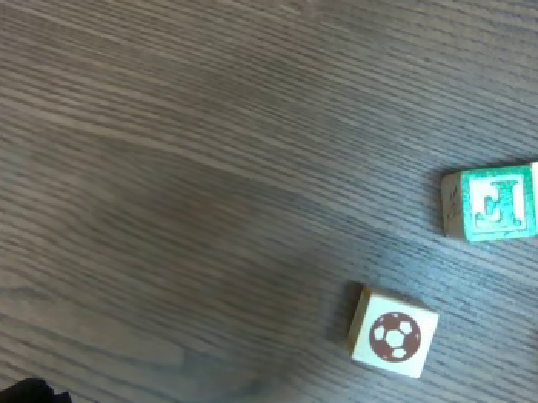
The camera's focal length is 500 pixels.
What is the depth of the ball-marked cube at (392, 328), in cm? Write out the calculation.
True span ≈ 3.1 cm
Opposite edges: (381, 369), (402, 298)
Span in pixels = √((402 − 381)² + (369 − 298)²) = 74 px
Depth = focal length × true span / span in pixels = 500 × 3.1 / 74 = 20.9 cm
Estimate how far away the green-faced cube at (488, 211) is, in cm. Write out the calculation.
True span ≈ 2.9 cm
Opposite edges: (485, 170), (491, 239)
Span in pixels = √((491 − 485)² + (239 − 170)²) = 69 px
Depth = focal length × true span / span in pixels = 500 × 2.9 / 69 = 21.0 cm
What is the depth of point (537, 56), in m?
0.238
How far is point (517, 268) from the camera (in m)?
0.240
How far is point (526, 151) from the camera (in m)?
0.239
